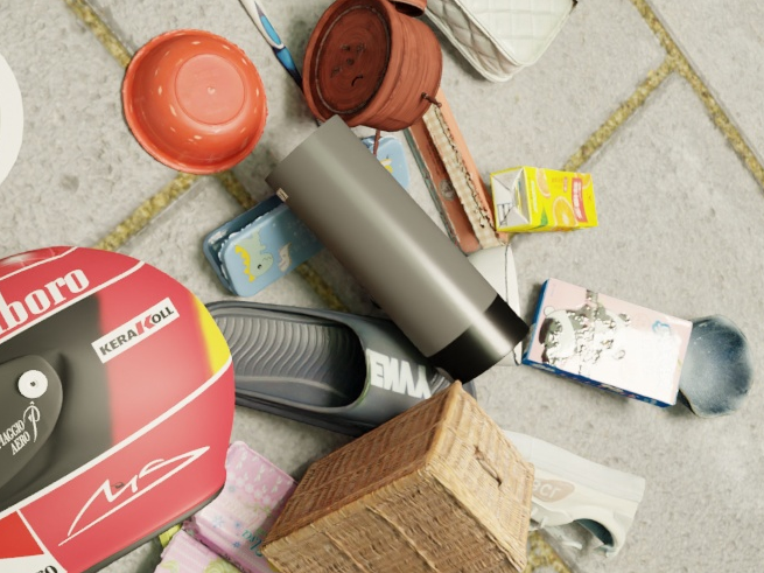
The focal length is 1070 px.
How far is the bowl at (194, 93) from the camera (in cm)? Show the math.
Edges: (121, 101), (267, 101)
Actual size parallel to the image plane: about 12.6 cm
Size in pixels = 267 - 121 = 146 px
Depth = focal length * actual size / size in pixels = 1070 * 12.6 / 146 = 92.3 cm
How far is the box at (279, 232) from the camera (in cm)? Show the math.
Edges: (213, 271), (406, 156)
Actual size parallel to the image plane: about 20.1 cm
Size in pixels = sqrt((406 - 213)^2 + (271 - 156)^2) = 225 px
Depth = focal length * actual size / size in pixels = 1070 * 20.1 / 225 = 95.6 cm
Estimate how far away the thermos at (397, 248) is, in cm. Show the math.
Edges: (298, 144), (497, 364)
Actual size parallel to the image plane: about 24.9 cm
Size in pixels = sqrt((497 - 298)^2 + (364 - 144)^2) = 297 px
Depth = focal length * actual size / size in pixels = 1070 * 24.9 / 297 = 89.7 cm
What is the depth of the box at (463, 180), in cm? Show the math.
Edges: (436, 93), (505, 245)
Actual size parallel to the image plane: about 16.2 cm
Size in pixels = sqrt((505 - 436)^2 + (245 - 93)^2) = 167 px
Depth = focal length * actual size / size in pixels = 1070 * 16.2 / 167 = 103.8 cm
